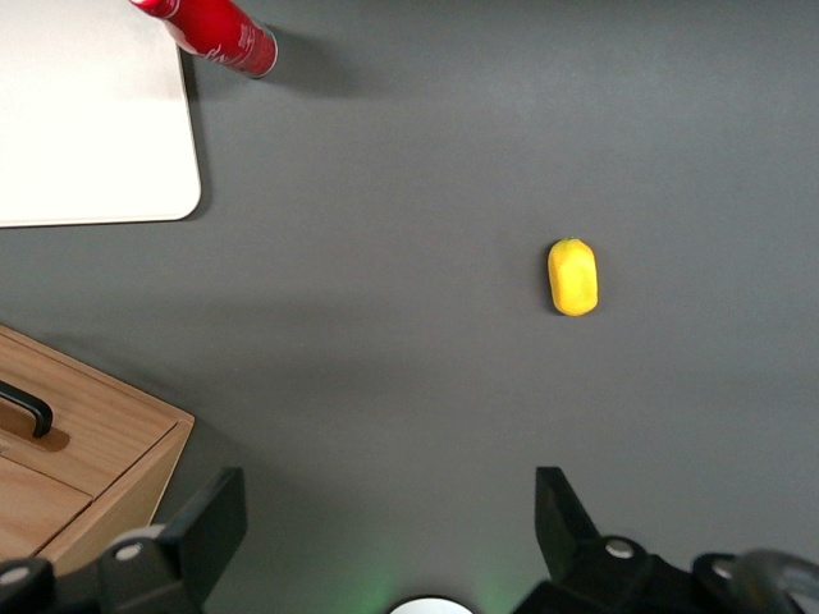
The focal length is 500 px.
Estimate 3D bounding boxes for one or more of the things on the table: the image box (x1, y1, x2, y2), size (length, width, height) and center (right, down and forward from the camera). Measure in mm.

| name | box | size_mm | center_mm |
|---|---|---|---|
| yellow toy corn | [548, 238, 598, 316] | [78, 45, 48] | [165, -34, 510] |

